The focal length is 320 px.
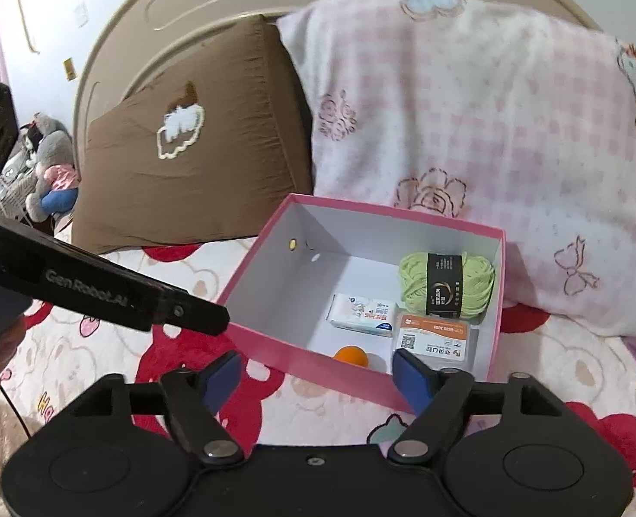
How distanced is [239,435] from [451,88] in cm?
47.2

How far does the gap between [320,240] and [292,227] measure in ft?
0.172

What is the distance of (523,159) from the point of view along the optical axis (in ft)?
0.994

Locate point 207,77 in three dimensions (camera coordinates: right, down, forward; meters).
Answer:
(-0.174, -0.292, 0.434)

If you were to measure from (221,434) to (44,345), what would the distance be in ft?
2.261

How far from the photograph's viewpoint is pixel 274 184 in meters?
0.479

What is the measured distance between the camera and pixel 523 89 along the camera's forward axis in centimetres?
26.4

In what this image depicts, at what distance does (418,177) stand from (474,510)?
15.49 inches

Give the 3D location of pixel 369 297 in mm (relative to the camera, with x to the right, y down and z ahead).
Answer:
(69, 52, 427)

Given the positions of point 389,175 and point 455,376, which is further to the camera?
point 389,175

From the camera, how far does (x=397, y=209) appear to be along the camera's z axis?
375 millimetres

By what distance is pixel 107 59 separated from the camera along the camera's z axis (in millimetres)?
552

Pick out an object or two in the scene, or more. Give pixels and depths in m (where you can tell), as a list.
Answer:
- green yarn ball (446, 283): 0.344 m
- orange ball (352, 356)
- brown cushion (186, 165): 0.498 m
- white tissue pack (362, 313): 0.389 m
- orange-labelled clear case (433, 337)
- pink box (308, 358): 0.293 m

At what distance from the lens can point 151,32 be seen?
0.476m

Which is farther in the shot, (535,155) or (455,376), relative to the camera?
(535,155)

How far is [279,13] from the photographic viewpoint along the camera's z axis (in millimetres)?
385

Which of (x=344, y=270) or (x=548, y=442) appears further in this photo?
(x=344, y=270)

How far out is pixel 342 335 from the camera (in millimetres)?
396
